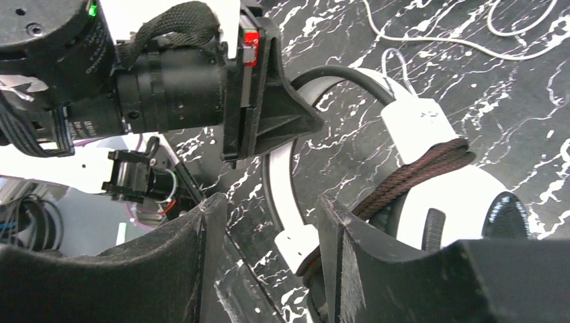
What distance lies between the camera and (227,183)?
20.43 inches

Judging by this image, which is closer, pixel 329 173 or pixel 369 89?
pixel 369 89

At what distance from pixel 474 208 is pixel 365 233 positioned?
0.267ft

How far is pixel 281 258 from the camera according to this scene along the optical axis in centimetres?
44.3

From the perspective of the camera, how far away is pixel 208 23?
15.2 cm

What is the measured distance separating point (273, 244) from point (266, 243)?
0.042ft

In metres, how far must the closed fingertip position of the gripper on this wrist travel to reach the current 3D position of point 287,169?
0.12

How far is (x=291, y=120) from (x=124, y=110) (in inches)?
4.69

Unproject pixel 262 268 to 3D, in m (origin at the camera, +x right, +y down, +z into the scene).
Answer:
(-0.036, 0.161, 0.453)

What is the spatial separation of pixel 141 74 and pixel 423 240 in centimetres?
17.0

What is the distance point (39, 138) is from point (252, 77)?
4.72 inches

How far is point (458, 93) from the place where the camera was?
1.283ft

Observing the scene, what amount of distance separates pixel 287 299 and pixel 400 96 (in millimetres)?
357

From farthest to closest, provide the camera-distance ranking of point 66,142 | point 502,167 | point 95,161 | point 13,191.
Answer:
1. point 13,191
2. point 95,161
3. point 502,167
4. point 66,142

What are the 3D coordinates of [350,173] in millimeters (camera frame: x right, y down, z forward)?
(96, 13, 429)

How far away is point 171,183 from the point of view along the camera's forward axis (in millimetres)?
543

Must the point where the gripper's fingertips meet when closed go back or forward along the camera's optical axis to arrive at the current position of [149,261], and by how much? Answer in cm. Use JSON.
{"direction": "back", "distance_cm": 8.5}

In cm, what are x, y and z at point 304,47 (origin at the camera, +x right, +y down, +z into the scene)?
(3.4, -20.8, 51.7)

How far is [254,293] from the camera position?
0.45m

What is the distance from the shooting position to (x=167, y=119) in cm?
17.7

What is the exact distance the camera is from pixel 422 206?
14.4 centimetres

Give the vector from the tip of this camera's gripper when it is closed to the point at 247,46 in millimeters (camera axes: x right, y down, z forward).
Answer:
(-13, -80, 6)

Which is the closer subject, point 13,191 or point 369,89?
point 369,89

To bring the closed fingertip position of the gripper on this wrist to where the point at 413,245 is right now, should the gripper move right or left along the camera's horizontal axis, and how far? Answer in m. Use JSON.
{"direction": "right", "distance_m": 0.070}

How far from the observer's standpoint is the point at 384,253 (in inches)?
2.77

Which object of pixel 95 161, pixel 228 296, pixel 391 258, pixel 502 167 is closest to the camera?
pixel 391 258

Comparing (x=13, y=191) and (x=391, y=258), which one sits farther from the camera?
(x=13, y=191)
